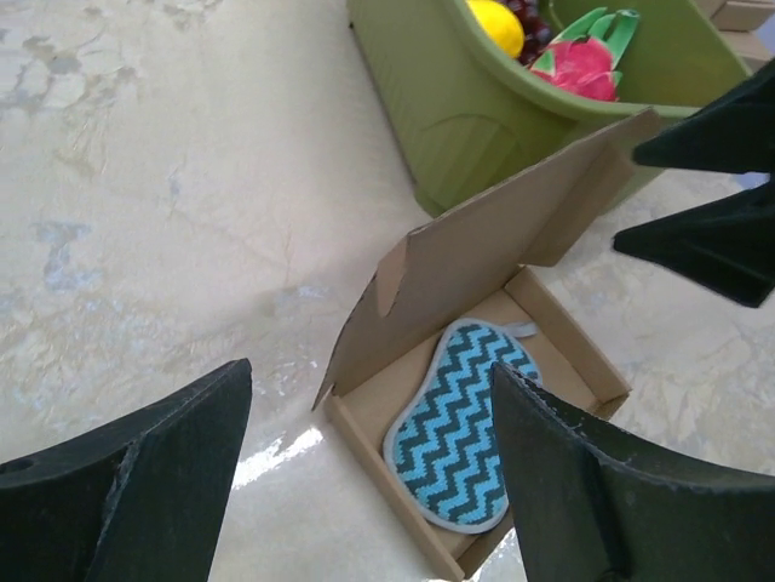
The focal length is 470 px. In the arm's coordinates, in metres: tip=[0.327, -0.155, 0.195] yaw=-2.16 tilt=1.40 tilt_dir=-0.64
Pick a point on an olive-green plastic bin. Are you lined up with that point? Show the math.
Olive-green plastic bin: at (475, 118)
Spot straight below the gripper: (300, 477)
Offset right in the image ≈ 0.083 m
Offset up in the image ≈ 0.216 m
Image right, in the arm's axes = (cos(yaw), sin(yaw)) = (cos(-2.16), sin(-2.16)) = (-0.556, -0.831)
Image up, in the arm's axes = (-sin(yaw), cos(yaw)) = (0.831, -0.556)
Move = offset right * image right + offset up * image up = 0.083 * (-0.556, -0.831) + 0.216 * (0.831, -0.556) = (0.133, -0.189) m
New position = tip + move = (0.327, -0.155) + (0.133, -0.189) = (0.460, -0.344) m
Length of the move = sqrt(0.133^2 + (-0.189)^2) = 0.231 m
Lined up (within 0.02 m)? 0.231 >= 0.02, so no
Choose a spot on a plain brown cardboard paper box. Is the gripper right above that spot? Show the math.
Plain brown cardboard paper box: at (372, 387)
Spot straight below the gripper: (300, 477)
Offset right in the image ≈ 0.045 m
Offset up in the image ≈ 0.062 m
Image right, in the arm's axes = (cos(yaw), sin(yaw)) = (cos(-2.16), sin(-2.16)) = (-0.556, -0.831)
Image up, in the arm's axes = (-sin(yaw), cos(yaw)) = (0.831, -0.556)
Move = offset right * image right + offset up * image up = 0.045 * (-0.556, -0.831) + 0.062 * (0.831, -0.556) = (0.027, -0.072) m
New position = tip + move = (0.327, -0.155) + (0.027, -0.072) = (0.354, -0.227) m
Length of the move = sqrt(0.027^2 + (-0.072)^2) = 0.077 m
Lined up (within 0.02 m)? 0.077 >= 0.02, so no
